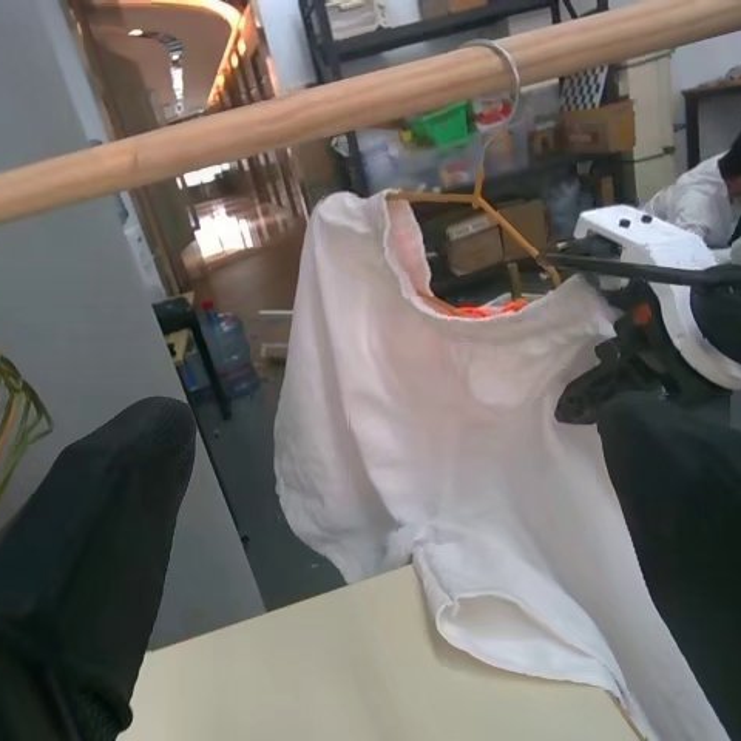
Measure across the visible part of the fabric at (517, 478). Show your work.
Real size: about 21.7 cm
Edge pixels: (445, 638), (599, 298)
Size in the image = sqrt((599 - 445)^2 + (638 - 298)^2) = 373 px
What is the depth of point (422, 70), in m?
0.29
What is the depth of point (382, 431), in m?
0.49
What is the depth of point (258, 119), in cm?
29.8
